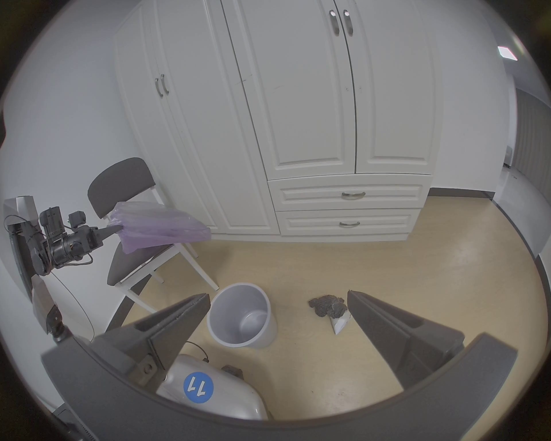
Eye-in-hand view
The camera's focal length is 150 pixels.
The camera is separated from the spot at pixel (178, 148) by 66.3 centimetres.
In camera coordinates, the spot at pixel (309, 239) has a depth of 90.3 centimetres.
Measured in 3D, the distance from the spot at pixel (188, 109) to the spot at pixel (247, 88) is 30.4 centimetres.
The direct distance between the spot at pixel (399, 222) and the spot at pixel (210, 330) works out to 99.0 centimetres.
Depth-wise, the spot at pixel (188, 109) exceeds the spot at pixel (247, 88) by 7.8 centimetres.
